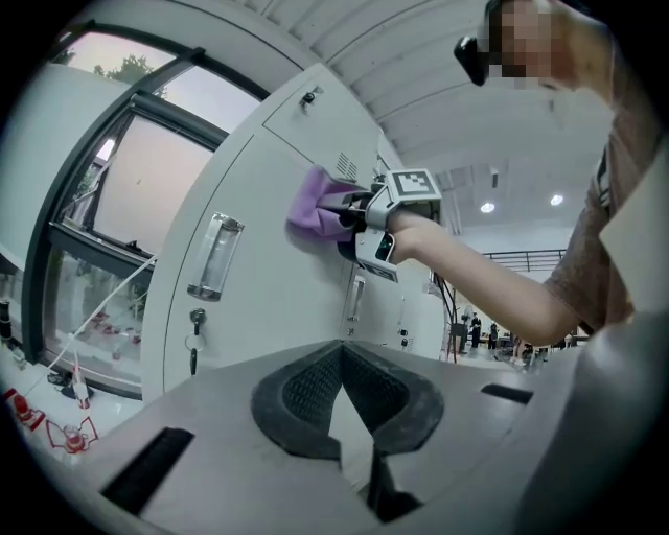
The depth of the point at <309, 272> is 0.271 meters.
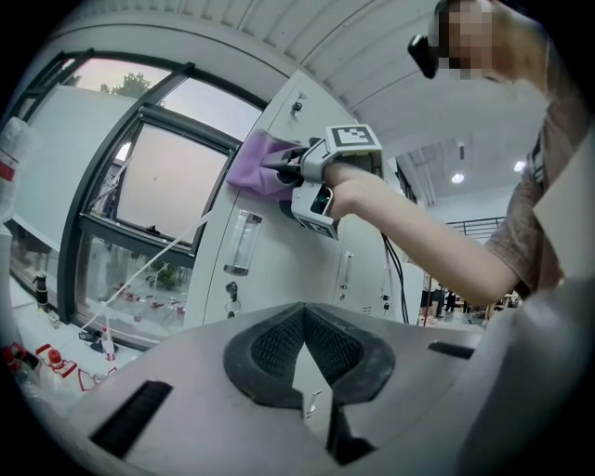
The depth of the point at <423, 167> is 3.329 meters.
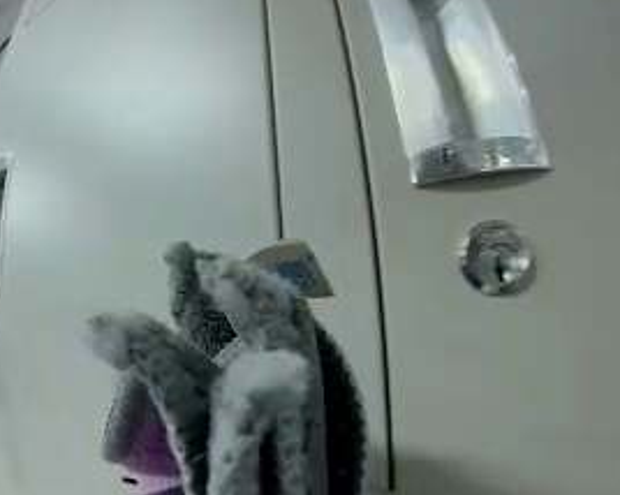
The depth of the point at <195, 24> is 0.160 meters.
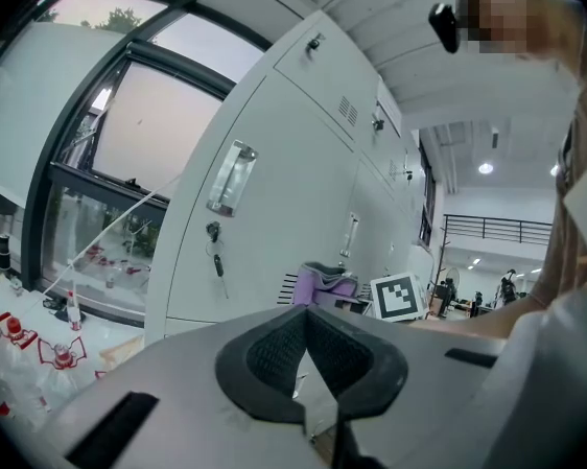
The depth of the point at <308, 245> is 0.302 meters.
